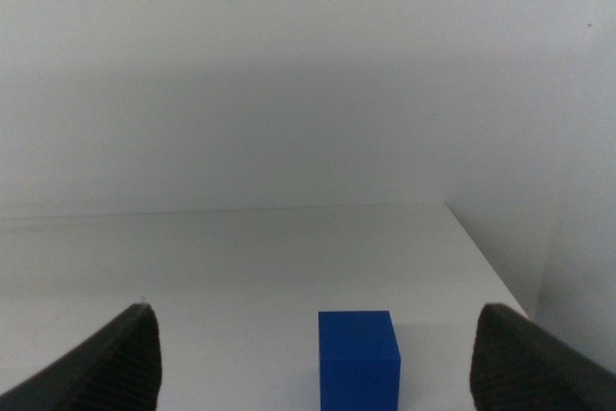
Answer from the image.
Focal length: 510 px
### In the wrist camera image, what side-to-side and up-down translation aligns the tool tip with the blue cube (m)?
right by 0.039, then down by 0.123

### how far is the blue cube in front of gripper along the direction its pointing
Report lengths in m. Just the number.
0.175

